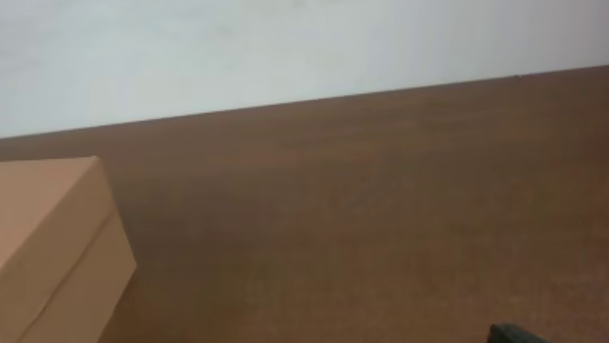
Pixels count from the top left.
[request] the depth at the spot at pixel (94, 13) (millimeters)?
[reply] 569 mm
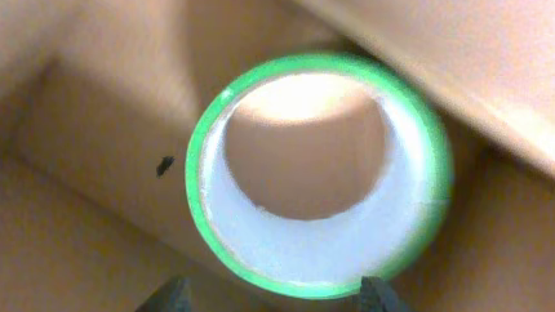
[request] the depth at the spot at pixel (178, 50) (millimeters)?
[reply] 174 mm
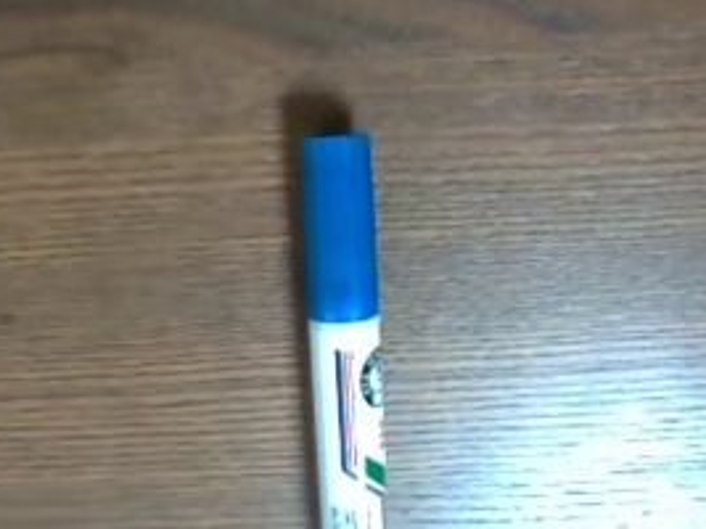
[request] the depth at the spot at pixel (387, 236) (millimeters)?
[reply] 191 mm
